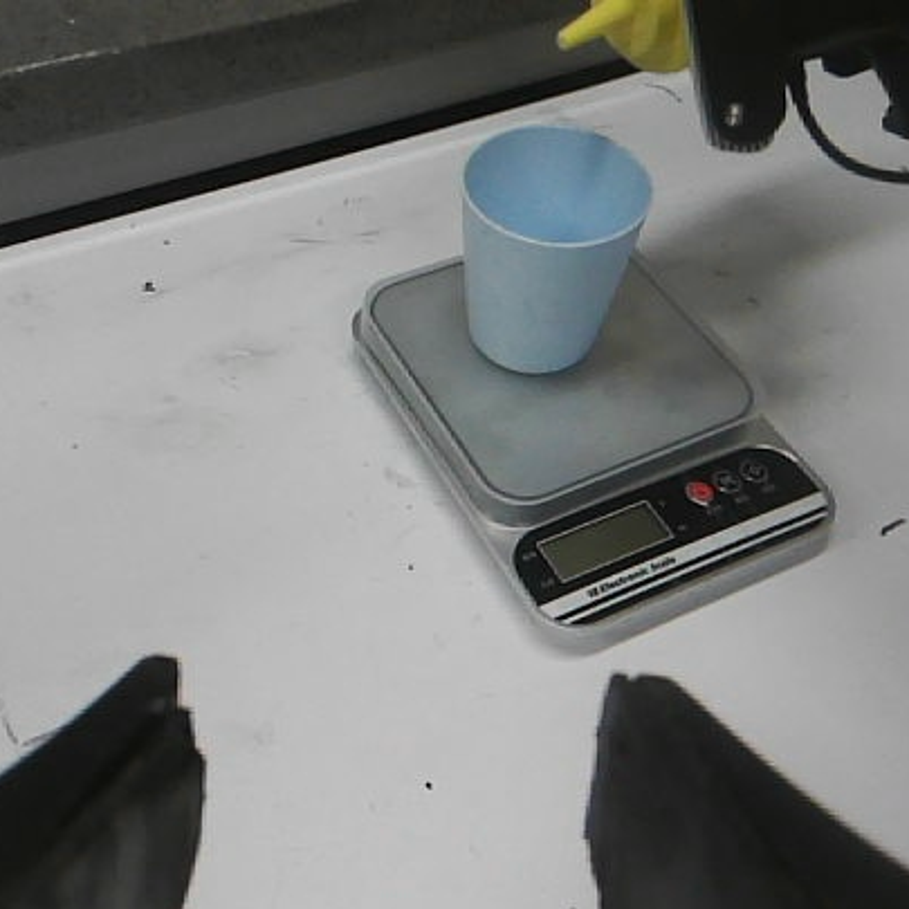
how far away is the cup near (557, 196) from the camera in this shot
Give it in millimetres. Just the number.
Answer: 473
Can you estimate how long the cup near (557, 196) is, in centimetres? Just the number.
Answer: 10.1
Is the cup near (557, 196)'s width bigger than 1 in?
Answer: Yes.
